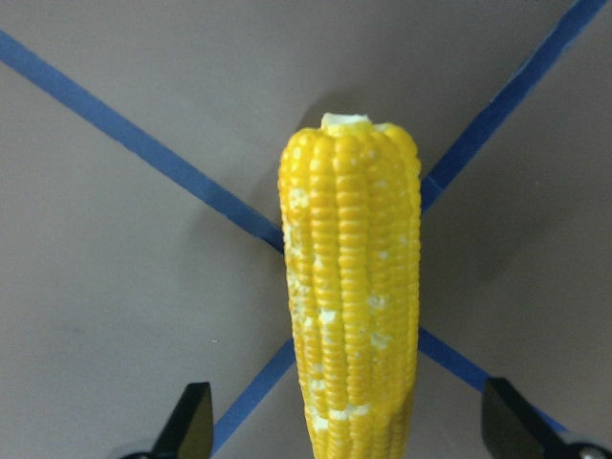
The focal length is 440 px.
Please find the distance between the corn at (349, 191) and the gripper's fingertips. Report lengths in cm. approximately 7.4 cm
